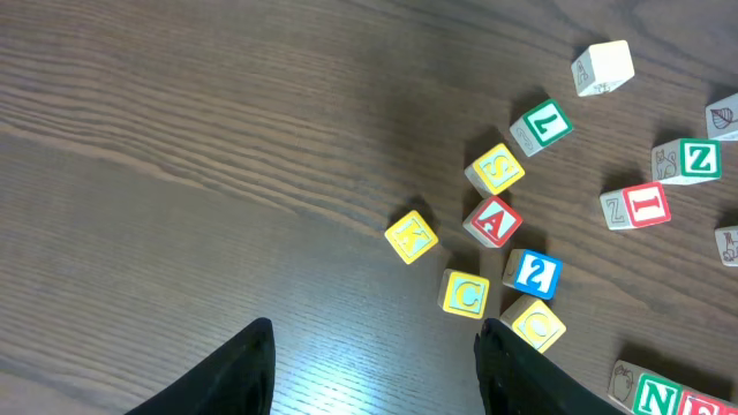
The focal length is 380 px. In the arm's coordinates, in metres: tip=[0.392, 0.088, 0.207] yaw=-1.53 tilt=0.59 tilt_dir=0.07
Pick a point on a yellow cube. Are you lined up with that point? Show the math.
Yellow cube: pixel (528, 317)
Going straight down, the gripper lands at: (374, 283)
Offset right in the picture ≈ 0.112 m
Offset up in the picture ≈ -0.023 m
Picture right, in the arm's axes = (cos(yaw), sin(yaw)) = (cos(-1.53), sin(-1.53)) = (0.041, -0.999)
Picture up, in the arm's axes = (-sin(yaw), cos(yaw)) = (0.999, 0.041)
Move = offset right × picture right + offset up × picture up = 0.112 × (0.041, -0.999) + (-0.023) × (0.999, 0.041) = (-0.018, -0.113) m
Target = tip + move = (0.392, 0.088) + (-0.018, -0.113) = (0.374, -0.025) m
Length of the move = √((-0.018)² + (-0.113)²) = 0.114 m
Lined up (within 0.02 m)? 0.114 ≥ 0.02, so no
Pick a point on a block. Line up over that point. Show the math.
Block: pixel (603, 70)
Going straight down, the gripper lands at: (374, 283)
Offset right in the picture ≈ 0.177 m
Offset up in the picture ≈ 0.165 m
Picture right, in the arm's axes = (cos(yaw), sin(yaw)) = (cos(-1.53), sin(-1.53)) = (0.041, -0.999)
Picture up, in the arm's axes = (-sin(yaw), cos(yaw)) = (0.999, 0.041)
Move = offset right × picture right + offset up × picture up = 0.177 × (0.041, -0.999) + 0.165 × (0.999, 0.041) = (0.172, -0.170) m
Target = tip + move = (0.392, 0.088) + (0.172, -0.170) = (0.564, -0.082) m
Length of the move = √(0.172² + (-0.170)²) = 0.242 m
Lined up before moving (within 0.02 m)? 0.242 ≥ 0.02, so no
